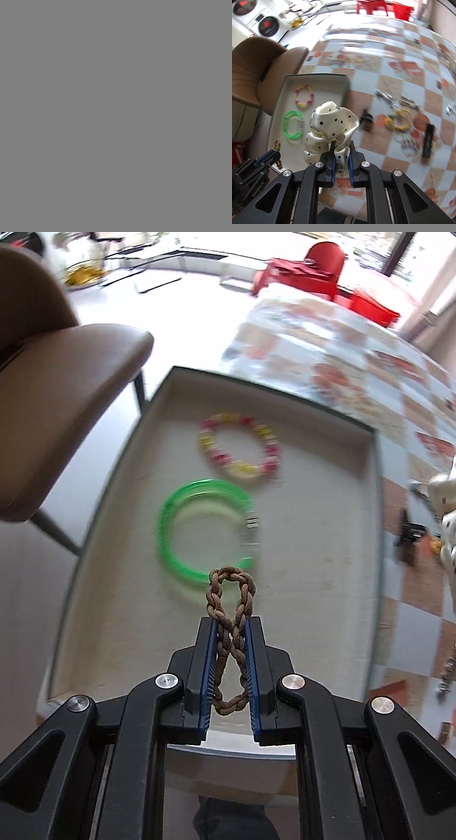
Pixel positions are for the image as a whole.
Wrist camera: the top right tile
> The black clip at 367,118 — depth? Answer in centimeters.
I'd say 23.2cm.
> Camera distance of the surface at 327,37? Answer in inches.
Depth: 13.5in.
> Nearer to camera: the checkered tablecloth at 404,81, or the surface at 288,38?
Closer: the checkered tablecloth at 404,81
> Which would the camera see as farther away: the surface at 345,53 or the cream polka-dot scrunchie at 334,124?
It would be the surface at 345,53.
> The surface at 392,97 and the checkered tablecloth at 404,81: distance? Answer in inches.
Just about 2.4in.
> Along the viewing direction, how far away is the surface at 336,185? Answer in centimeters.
Approximately 21.7cm.
